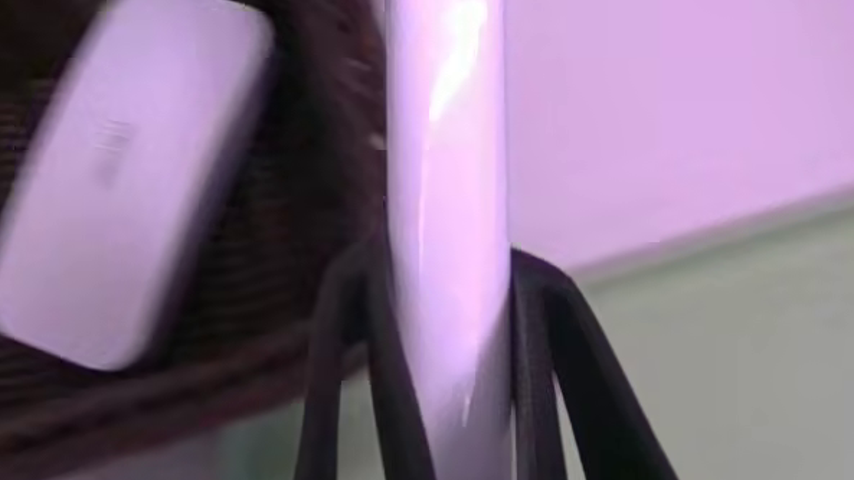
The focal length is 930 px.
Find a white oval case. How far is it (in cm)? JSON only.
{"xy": [124, 170], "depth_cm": 30.0}
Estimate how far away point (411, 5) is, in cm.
11.6
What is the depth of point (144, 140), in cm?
30.1
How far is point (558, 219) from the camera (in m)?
0.317
